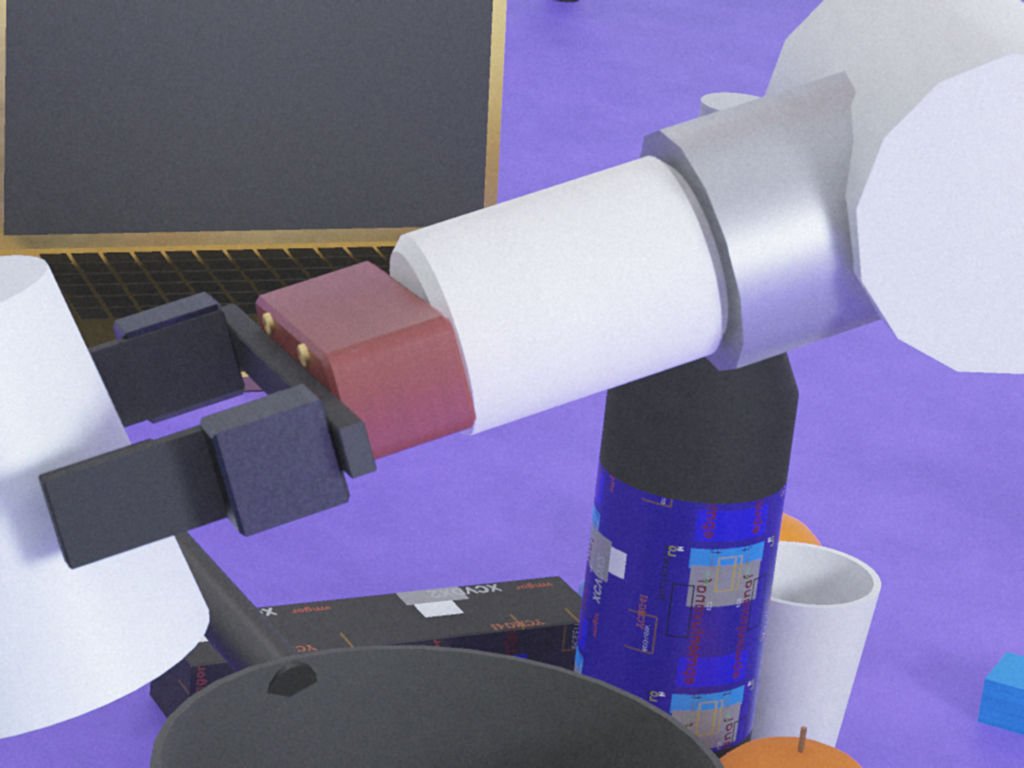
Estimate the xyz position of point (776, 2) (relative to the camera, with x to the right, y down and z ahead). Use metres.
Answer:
(0.227, -0.328, 2.662)

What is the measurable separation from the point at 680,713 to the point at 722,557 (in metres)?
0.069

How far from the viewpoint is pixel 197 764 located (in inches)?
43.22

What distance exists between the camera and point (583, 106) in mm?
2291

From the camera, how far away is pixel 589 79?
2.364 m

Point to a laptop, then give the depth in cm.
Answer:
(237, 141), 186.3 cm

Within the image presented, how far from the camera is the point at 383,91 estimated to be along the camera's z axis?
1.888 m

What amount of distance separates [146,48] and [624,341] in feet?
3.878

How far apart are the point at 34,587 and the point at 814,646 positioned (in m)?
0.687

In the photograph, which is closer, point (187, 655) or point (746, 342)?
point (746, 342)

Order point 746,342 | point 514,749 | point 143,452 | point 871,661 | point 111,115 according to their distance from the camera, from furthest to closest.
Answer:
point 111,115 > point 871,661 > point 514,749 > point 746,342 > point 143,452

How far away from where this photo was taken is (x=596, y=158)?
216.8cm

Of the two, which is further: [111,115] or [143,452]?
[111,115]

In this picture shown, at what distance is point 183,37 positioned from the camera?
1836 millimetres

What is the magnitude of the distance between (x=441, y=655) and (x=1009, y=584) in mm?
482

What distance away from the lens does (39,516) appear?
25.42 inches

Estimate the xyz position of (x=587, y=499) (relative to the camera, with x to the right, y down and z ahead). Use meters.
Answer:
(0.039, 0.059, 1.590)

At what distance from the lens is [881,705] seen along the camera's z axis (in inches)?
55.07
